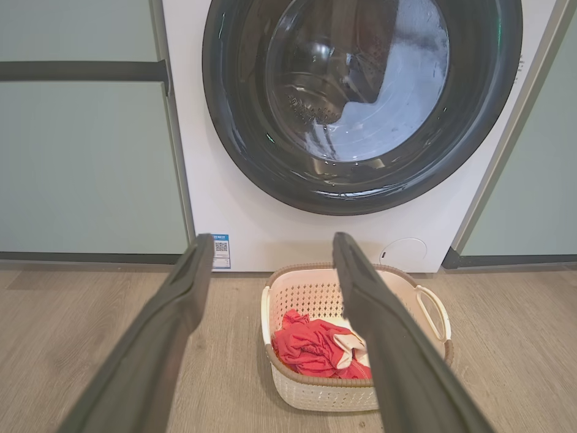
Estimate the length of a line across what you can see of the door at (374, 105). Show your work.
Actual size ≈ 48.1 cm
Edge pixels: (207, 105), (503, 105)
Size in pixels = 503 - 207 = 296 px
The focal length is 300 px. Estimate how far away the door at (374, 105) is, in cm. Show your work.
Distance = focal length * actual size / size in pixels = 300 * 48.1 / 296 = 48.8 cm
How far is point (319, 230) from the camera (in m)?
0.684
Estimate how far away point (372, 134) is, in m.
0.565
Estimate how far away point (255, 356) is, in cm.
60.3
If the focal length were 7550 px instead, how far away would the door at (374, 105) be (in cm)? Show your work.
Distance = focal length * actual size / size in pixels = 7550 * 48.1 / 296 = 1226.9 cm
